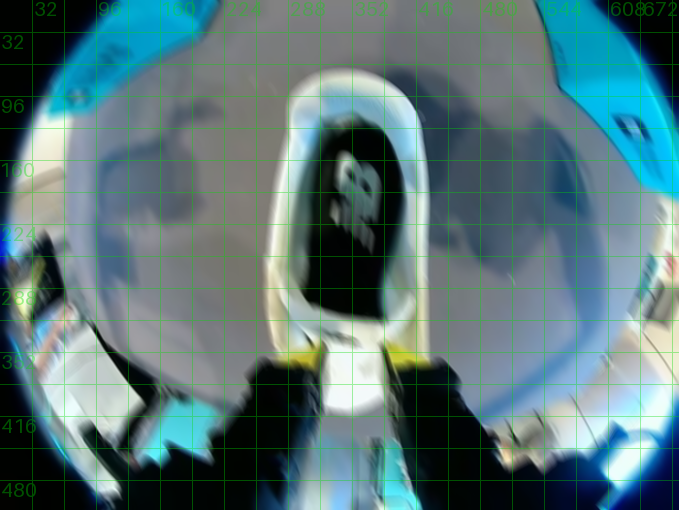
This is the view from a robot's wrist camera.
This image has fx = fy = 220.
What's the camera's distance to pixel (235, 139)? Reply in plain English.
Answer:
Roughly 15.7 cm.
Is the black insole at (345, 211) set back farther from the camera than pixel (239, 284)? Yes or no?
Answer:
no
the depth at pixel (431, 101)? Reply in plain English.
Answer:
14.2 cm, roughly.
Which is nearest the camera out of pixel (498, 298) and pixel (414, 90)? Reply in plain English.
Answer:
Pixel (414, 90).
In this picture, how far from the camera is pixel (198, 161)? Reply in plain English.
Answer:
Roughly 16.2 cm from the viewpoint.
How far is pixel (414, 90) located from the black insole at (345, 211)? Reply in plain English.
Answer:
Around 12.1 cm, point to point.
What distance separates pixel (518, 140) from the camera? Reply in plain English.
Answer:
Around 14.7 cm.
